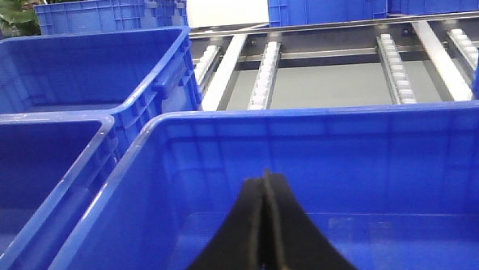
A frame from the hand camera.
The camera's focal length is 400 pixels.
lateral correction for the blue crate at [324, 131]: right
the blue crate at [324, 131] distance along gripper axis: 32.3 cm
